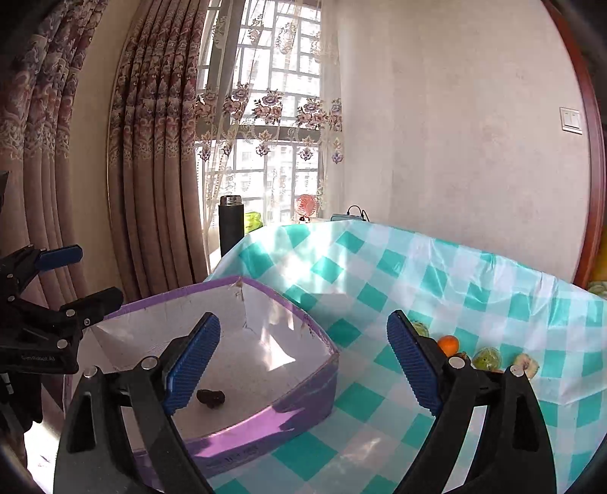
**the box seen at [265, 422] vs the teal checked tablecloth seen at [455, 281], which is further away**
the teal checked tablecloth

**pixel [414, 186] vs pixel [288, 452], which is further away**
pixel [414, 186]

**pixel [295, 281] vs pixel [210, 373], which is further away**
pixel [295, 281]

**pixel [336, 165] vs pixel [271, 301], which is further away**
pixel [336, 165]

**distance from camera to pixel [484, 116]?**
59.7 centimetres

